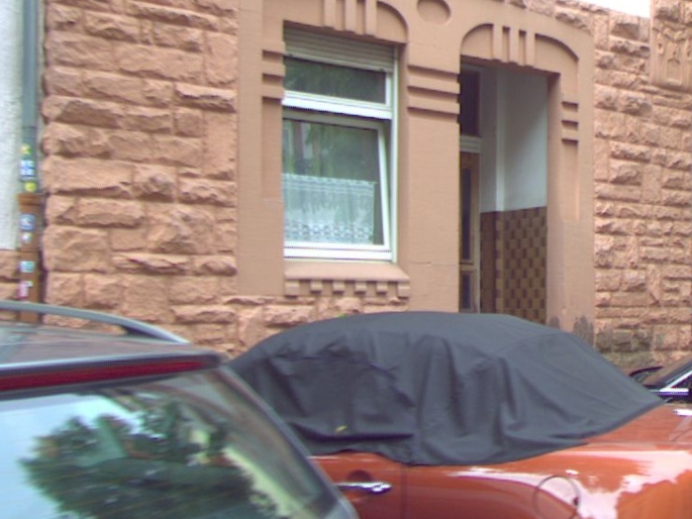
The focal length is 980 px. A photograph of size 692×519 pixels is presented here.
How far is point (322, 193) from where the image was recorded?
352 inches

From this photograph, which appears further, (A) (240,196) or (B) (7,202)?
(A) (240,196)

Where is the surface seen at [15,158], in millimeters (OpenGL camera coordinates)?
(-2320, 685, -7518)

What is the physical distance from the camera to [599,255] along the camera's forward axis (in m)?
9.93

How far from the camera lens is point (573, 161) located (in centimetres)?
985

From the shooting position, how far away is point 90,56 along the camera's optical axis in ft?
24.9

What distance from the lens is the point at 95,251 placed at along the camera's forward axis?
753cm

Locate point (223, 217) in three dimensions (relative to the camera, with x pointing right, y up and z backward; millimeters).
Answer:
(-937, 312, -8019)

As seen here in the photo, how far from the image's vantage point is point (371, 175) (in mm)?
9402

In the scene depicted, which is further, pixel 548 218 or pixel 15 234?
pixel 548 218

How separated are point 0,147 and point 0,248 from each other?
0.69 meters

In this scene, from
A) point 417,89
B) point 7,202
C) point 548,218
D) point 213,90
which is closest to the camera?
point 7,202

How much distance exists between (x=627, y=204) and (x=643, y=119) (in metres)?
0.93

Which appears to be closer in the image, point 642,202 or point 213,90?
point 213,90

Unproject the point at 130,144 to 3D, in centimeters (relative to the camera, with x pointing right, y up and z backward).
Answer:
(-157, 82, -769)

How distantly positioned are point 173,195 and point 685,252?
19.0ft

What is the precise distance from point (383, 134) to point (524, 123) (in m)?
1.93

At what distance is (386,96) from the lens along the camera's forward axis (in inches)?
358

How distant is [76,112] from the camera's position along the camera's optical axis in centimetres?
751

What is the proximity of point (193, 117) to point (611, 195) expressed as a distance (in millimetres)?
4485

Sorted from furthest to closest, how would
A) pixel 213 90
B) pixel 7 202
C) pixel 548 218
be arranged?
pixel 548 218, pixel 213 90, pixel 7 202

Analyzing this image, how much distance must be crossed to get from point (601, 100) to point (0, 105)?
5660 mm

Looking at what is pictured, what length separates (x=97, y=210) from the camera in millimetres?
7524
